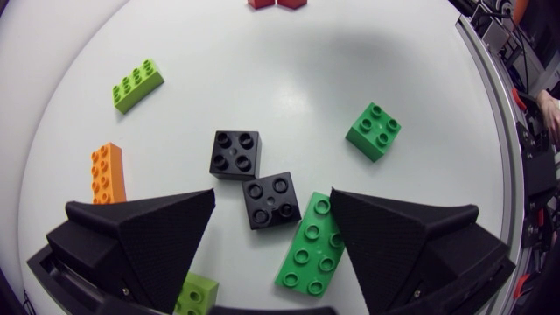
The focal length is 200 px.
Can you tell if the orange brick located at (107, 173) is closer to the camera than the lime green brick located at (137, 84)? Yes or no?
yes

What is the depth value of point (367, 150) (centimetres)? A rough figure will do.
Point (367, 150) sits about 14 cm away.

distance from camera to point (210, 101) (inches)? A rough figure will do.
Looks like 7 in.

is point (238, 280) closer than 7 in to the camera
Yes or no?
yes

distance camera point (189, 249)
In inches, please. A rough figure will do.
3 in, roughly.

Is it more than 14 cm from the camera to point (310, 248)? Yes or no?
no

